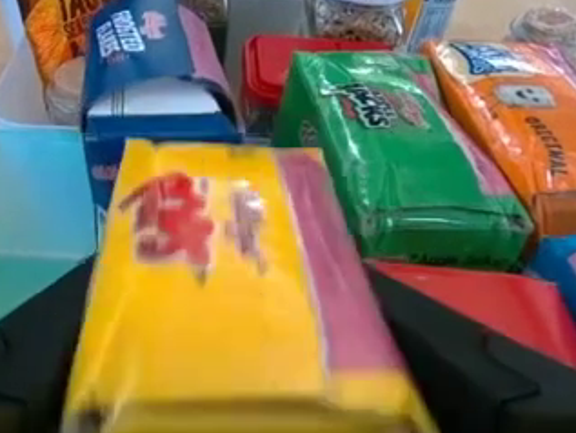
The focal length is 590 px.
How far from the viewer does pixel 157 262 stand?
2.91 inches

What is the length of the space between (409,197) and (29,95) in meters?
0.20

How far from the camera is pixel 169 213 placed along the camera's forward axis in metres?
0.08

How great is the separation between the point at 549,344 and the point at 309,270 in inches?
2.24

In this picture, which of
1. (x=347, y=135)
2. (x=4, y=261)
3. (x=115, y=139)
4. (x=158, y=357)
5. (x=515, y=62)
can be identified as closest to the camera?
(x=158, y=357)

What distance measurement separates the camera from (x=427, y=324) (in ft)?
0.27

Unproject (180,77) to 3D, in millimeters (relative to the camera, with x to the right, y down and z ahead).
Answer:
(-23, -29, 121)

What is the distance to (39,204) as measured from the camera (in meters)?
0.23

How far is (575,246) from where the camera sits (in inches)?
5.22

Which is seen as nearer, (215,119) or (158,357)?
(158,357)

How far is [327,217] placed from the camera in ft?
0.30

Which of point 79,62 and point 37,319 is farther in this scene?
point 79,62

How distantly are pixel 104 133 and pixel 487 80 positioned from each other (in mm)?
106

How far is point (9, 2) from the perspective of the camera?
315mm

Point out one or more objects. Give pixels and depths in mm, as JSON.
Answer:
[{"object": "cartons", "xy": [389, 146], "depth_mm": 141}, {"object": "yellow carton", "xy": [248, 310], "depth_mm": 70}]

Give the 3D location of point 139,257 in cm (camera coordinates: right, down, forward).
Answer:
(-1.9, 0.5, 7.4)

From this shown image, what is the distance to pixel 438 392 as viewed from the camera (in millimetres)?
75

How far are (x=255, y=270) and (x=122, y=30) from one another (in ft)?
0.27
